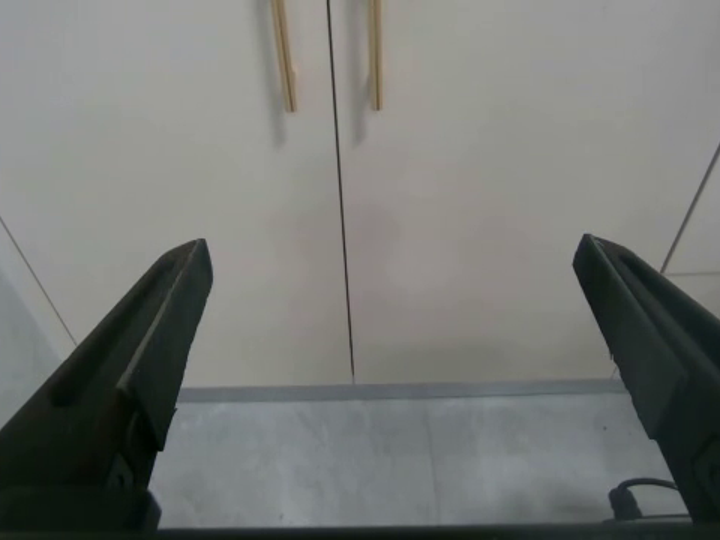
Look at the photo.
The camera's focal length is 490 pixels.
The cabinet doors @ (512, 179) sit 21.3 in from the camera.
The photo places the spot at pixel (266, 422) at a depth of 33.4 in.
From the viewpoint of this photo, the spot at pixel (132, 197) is 21.5 in away.
